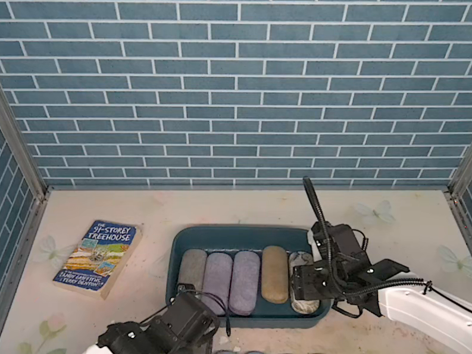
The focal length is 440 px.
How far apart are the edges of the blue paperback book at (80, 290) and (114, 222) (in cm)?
19.3
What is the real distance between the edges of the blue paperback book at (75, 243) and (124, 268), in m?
0.146
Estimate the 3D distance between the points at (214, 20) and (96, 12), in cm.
24.2
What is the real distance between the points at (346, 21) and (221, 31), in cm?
26.0
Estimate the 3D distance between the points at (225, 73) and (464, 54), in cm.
53.2
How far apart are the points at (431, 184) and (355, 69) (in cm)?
47.4
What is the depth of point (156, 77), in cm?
100.3
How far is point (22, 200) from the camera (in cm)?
119.9
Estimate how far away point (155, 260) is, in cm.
108.2
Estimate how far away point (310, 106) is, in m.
1.067
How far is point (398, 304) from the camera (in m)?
0.607
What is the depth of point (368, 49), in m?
0.953
